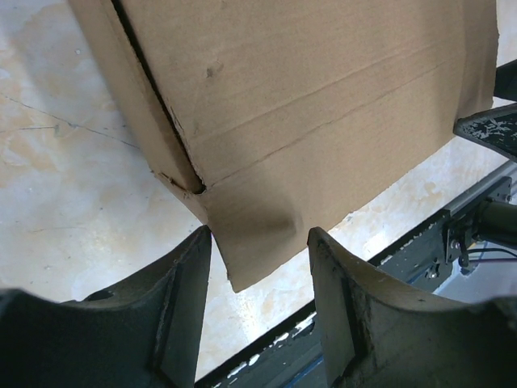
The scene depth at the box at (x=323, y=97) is 145 mm.
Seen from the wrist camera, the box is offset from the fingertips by 27 mm to the right.
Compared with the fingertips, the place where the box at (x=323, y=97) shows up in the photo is higher.
